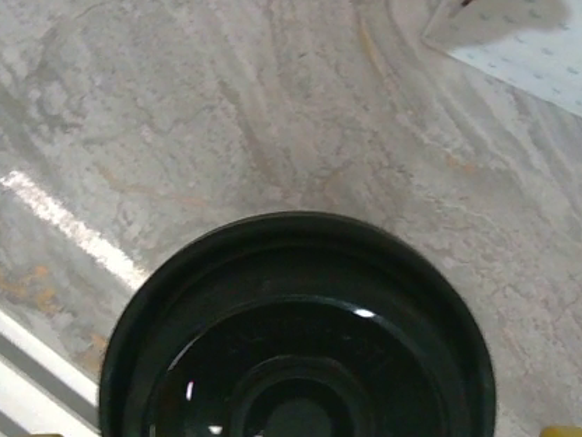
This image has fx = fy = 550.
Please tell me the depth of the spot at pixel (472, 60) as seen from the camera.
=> Estimated at 0.208 metres.
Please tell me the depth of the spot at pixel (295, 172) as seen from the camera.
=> Estimated at 0.223 metres.
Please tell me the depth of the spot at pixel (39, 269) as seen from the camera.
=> Estimated at 0.230 metres.
